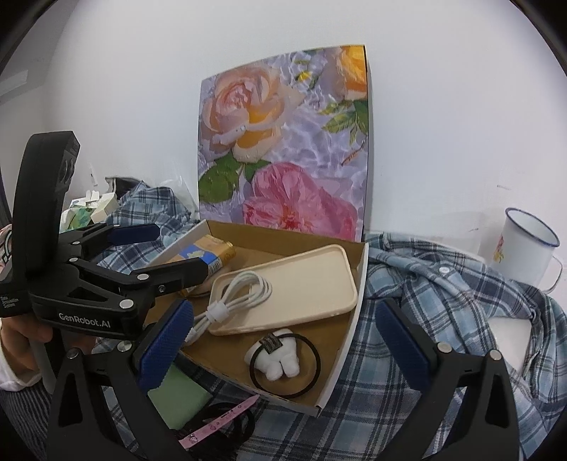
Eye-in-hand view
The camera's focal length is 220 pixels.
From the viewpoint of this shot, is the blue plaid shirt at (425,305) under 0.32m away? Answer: yes
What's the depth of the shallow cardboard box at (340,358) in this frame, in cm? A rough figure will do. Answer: around 13cm
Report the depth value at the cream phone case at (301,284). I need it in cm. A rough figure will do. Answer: around 20cm
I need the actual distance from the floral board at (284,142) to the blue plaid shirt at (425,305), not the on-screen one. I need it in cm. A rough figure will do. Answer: around 26cm
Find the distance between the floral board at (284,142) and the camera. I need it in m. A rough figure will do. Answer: around 0.28m
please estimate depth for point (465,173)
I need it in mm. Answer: around 239mm
